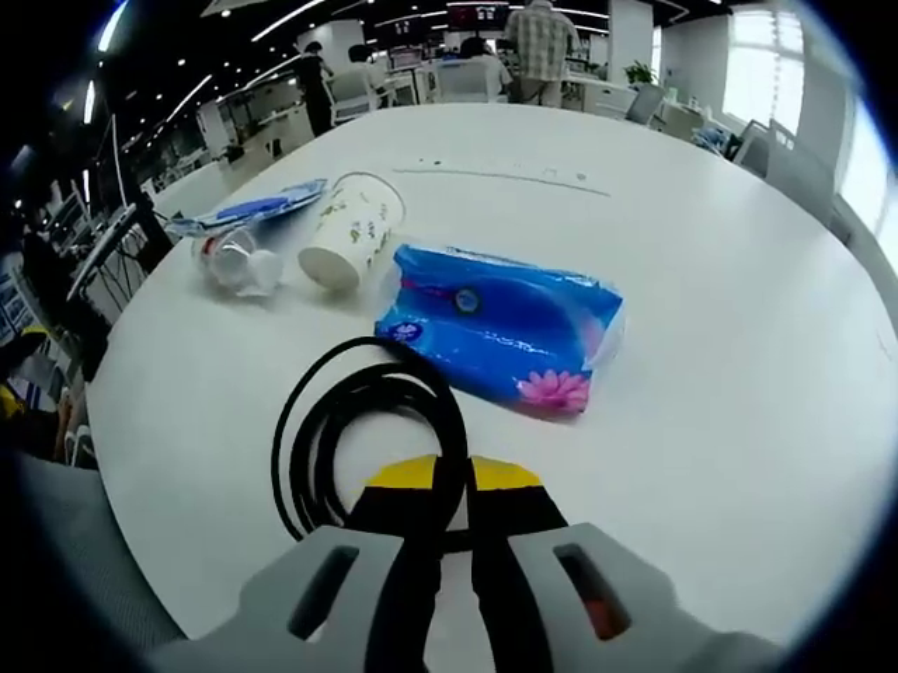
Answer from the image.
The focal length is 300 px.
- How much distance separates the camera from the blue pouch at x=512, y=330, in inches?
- 6.2 inches
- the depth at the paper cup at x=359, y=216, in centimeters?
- 19.7 centimeters
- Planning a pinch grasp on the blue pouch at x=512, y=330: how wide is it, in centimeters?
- 7.3 centimeters
